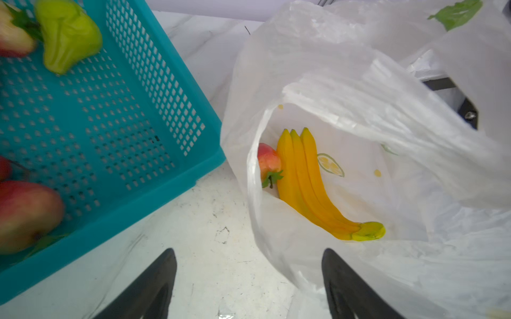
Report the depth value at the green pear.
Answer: About 23.4 centimeters from the camera.
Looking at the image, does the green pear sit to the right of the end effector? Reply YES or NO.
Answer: NO
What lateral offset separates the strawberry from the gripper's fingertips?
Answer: I'd say 3.3 centimeters right.
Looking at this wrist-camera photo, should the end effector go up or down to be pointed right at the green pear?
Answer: Needs to go up.
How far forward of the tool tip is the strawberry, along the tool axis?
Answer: Estimated 20.1 centimeters.
